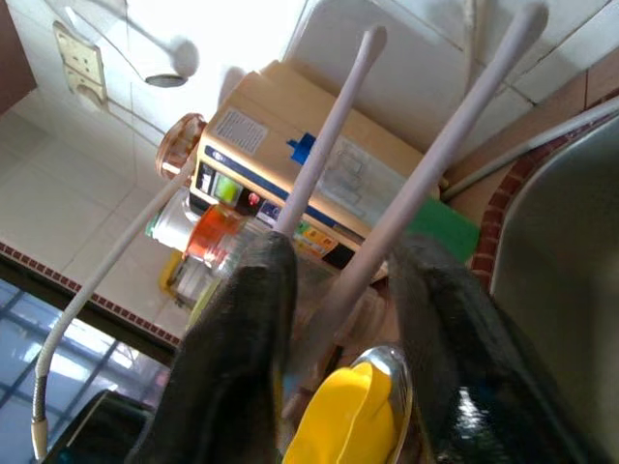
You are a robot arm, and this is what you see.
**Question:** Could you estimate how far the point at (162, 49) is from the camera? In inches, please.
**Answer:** 23.1 in

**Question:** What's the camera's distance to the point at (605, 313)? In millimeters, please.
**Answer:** 363 mm

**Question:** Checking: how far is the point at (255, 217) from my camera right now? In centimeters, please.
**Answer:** 48.6 cm

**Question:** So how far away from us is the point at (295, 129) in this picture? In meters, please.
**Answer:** 0.431 m

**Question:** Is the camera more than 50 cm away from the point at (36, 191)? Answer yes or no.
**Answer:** yes

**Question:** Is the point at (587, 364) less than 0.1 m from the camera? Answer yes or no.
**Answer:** no

